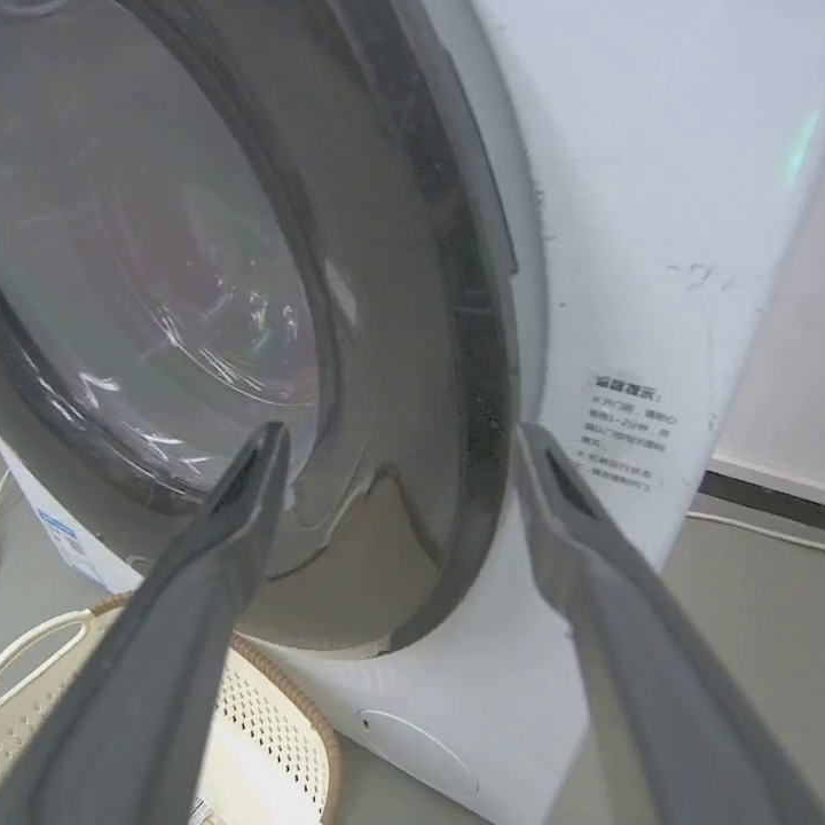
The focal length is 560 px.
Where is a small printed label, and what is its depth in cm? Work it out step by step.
Position in the image: (630, 425)
Edge pixels: (582, 420), (668, 444)
Apparent size = √((668 - 582)² + (444 - 420)²) = 89 px
Real size ≈ 3.1 cm
Depth = focal length × real size / apparent size = 560 × 3.1 / 89 = 19.5 cm
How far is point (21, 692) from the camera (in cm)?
48.0
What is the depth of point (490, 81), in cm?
16.2
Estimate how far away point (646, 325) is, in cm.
18.4
